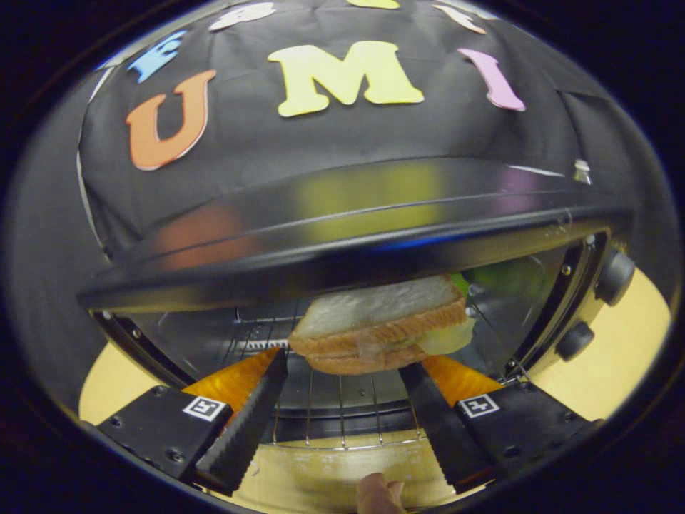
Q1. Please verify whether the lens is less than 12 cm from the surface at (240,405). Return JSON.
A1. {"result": true}

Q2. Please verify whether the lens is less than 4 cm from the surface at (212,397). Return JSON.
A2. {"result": false}

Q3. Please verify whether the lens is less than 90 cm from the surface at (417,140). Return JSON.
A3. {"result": true}

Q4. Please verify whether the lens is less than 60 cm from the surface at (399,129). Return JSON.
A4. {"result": true}

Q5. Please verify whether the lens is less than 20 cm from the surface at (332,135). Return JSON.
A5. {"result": false}

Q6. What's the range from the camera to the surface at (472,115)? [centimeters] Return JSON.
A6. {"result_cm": 40.0}

